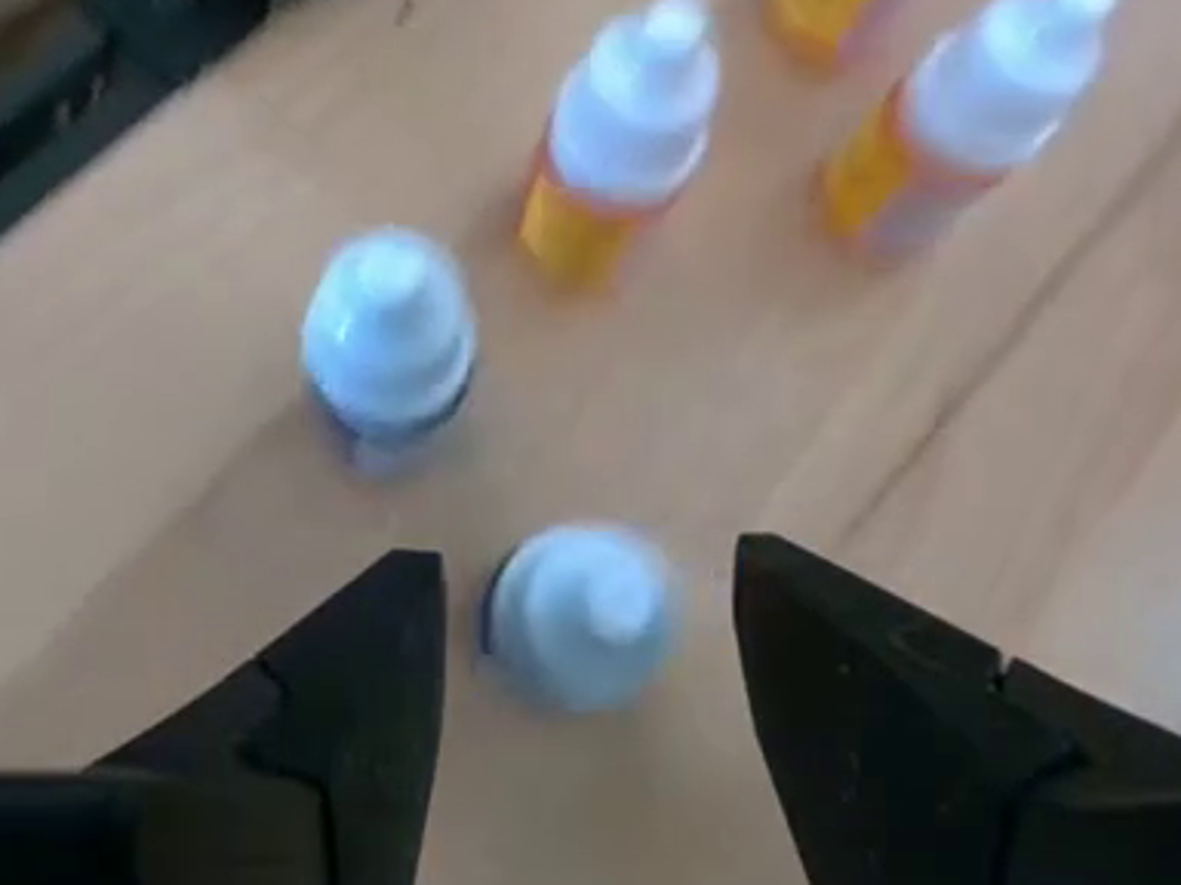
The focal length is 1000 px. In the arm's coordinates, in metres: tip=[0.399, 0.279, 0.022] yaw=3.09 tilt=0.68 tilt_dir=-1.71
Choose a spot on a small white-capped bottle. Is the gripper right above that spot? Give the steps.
Small white-capped bottle: pixel (385, 330)
Where the gripper would land: (593, 571)
Gap right in the image ≈ -0.023 m
Gap up in the image ≈ 0.018 m
Image right, in the arm's axes = (cos(yaw), sin(yaw)) = (cos(3.09), sin(3.09)) = (-0.999, 0.052)
Image up, in the arm's axes = (-sin(yaw), cos(yaw)) = (-0.052, -0.999)
Move = gap right * image right + gap up * image up = -0.023 * (-0.999, 0.052) + 0.018 * (-0.052, -0.999) = (0.022, -0.019) m
Goal = tip + move = (0.399, 0.279) + (0.022, -0.019) = (0.421, 0.260) m
Length of the move = sqrt(0.022^2 + (-0.019)^2) = 0.029 m
Lined up (within 0.02 m)? 0.029 >= 0.02, so no
